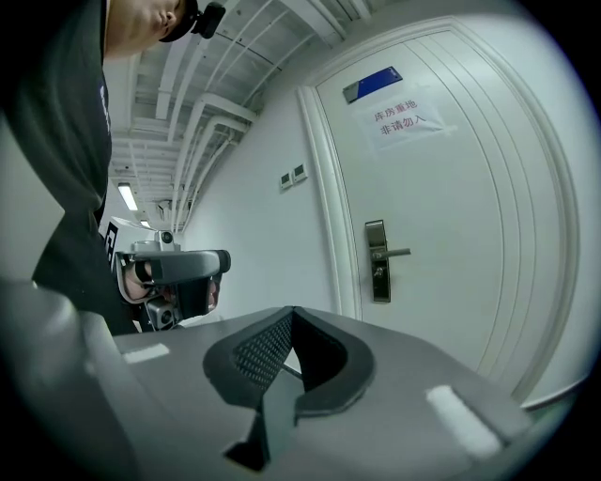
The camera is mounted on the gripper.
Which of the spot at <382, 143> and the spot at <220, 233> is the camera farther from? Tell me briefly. The spot at <220, 233>, it's more distant.
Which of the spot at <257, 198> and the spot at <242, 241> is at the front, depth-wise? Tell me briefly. The spot at <257, 198> is nearer the lens.
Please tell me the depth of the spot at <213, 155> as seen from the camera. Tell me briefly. I'd estimate 1.35m.
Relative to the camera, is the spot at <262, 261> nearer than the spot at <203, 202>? yes
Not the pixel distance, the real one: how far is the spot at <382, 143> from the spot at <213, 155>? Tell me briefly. 1.70m or so.
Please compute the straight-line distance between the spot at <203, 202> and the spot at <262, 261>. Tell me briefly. I get 1.96m.
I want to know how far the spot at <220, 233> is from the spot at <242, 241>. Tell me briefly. It comes to 0.61m.
